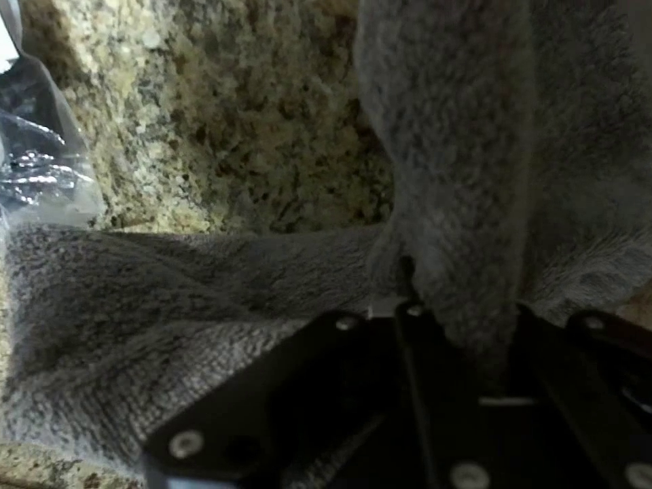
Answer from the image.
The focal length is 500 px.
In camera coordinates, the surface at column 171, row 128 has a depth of 28.8 cm.
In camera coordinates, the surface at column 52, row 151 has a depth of 28.5 cm.
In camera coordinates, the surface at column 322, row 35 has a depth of 25.1 cm.
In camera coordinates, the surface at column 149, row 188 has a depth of 30.9 cm.
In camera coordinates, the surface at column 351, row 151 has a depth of 27.6 cm.
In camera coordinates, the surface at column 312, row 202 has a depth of 29.5 cm.
